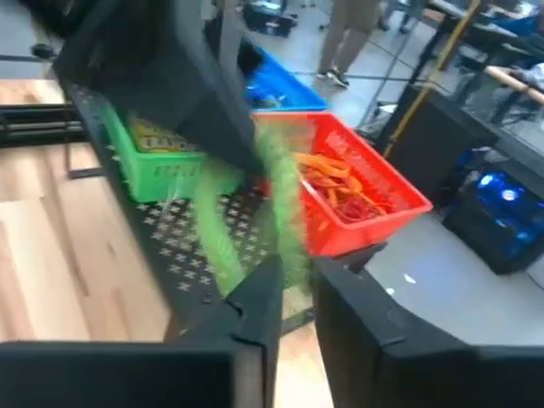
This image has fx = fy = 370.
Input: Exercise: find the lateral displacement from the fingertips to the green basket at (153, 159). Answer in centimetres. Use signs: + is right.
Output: -9.0
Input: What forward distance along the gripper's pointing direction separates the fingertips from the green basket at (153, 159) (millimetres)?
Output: 154
